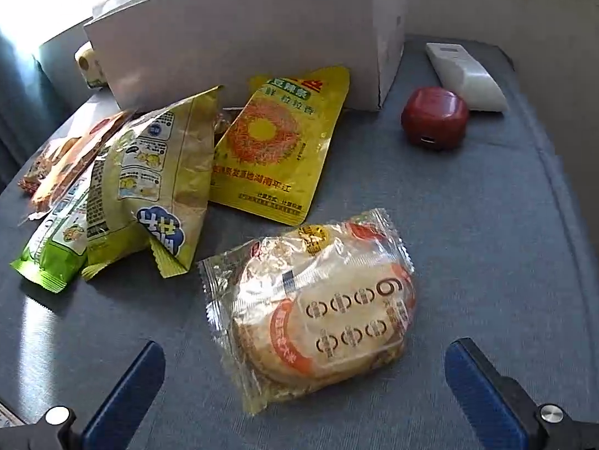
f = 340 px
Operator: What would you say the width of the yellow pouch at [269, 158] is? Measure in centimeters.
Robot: 6.0 centimeters
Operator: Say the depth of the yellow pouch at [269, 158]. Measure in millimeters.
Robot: 196 millimeters
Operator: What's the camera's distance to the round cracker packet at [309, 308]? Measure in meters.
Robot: 0.131 meters
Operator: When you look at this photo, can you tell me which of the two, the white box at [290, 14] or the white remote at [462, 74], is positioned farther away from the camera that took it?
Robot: The white remote
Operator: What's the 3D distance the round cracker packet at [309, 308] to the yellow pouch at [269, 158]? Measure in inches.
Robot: 4.0 inches
